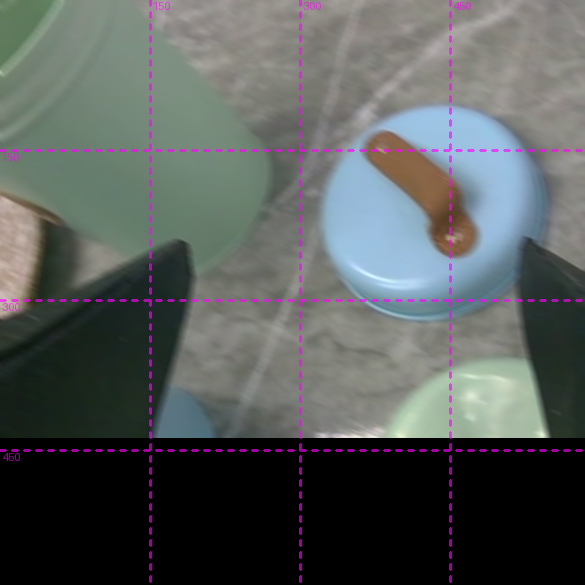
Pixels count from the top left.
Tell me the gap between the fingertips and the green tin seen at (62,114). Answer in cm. 15.3 cm
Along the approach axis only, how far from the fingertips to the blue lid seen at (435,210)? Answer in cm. 7.1 cm
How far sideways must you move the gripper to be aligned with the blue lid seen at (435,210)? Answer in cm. 3.2 cm right
